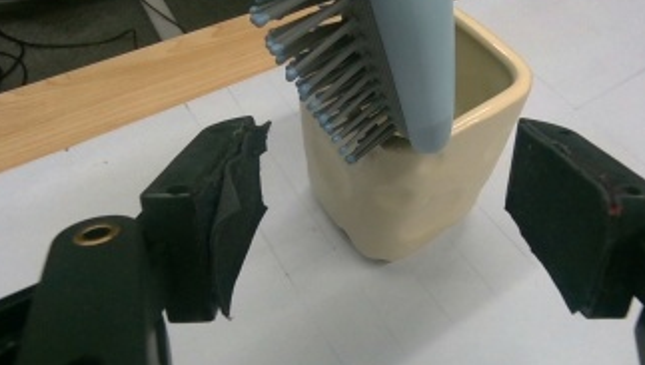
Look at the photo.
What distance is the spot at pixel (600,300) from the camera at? I'd say 7.8 cm.
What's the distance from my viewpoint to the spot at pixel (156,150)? 29.4 cm, roughly.
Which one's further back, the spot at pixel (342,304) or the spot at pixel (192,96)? I think the spot at pixel (192,96).
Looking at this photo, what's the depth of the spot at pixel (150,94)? 34.8 cm.
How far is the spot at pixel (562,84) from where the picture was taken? 32.0 cm, roughly.
